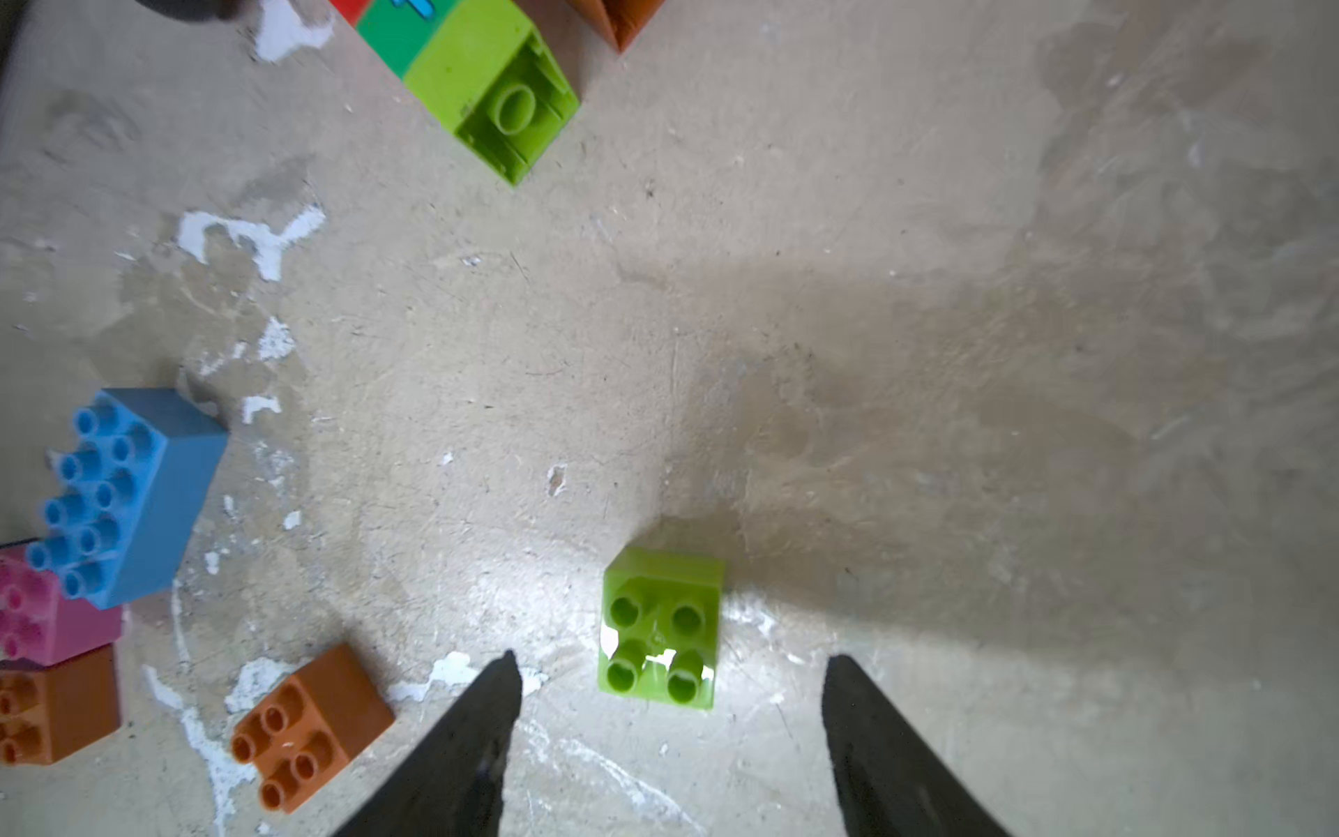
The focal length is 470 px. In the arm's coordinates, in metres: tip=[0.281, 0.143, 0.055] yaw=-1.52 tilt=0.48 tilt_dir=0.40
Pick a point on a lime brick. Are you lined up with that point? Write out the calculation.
Lime brick: at (662, 588)
Spot straight below the gripper: (685, 629)
Gap right in the image ≈ -0.007 m
Gap up in the image ≈ 0.008 m
Image right, in the arm's axes = (cos(yaw), sin(yaw)) = (cos(-1.52), sin(-1.52)) = (0.051, -0.999)
Image up, in the arm's axes = (-sin(yaw), cos(yaw)) = (0.999, 0.051)
Move = gap right · image right + gap up · image up = -0.007 · (0.051, -0.999) + 0.008 · (0.999, 0.051) = (0.008, 0.007) m
Target = tip + move = (0.281, 0.143) + (0.008, 0.007) = (0.289, 0.150) m
Length of the move = √(0.008² + 0.007²) = 0.011 m
Lined up (within 0.02 m)? 0.011 < 0.02, so yes
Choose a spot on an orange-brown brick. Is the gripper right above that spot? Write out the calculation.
Orange-brown brick: at (323, 716)
Spot straight below the gripper: (685, 629)
Gap right in the image ≈ -0.115 m
Gap up in the image ≈ -0.039 m
Image right, in the arm's axes = (cos(yaw), sin(yaw)) = (cos(-1.52), sin(-1.52)) = (0.051, -0.999)
Image up, in the arm's axes = (-sin(yaw), cos(yaw)) = (0.999, 0.051)
Move = gap right · image right + gap up · image up = -0.115 · (0.051, -0.999) + (-0.039) · (0.999, 0.051) = (-0.045, 0.113) m
Target = tip + move = (0.281, 0.143) + (-0.045, 0.113) = (0.236, 0.256) m
Length of the move = √((-0.045)² + 0.113²) = 0.122 m
Lined up (within 0.02 m)? 0.122 ≥ 0.02, so no
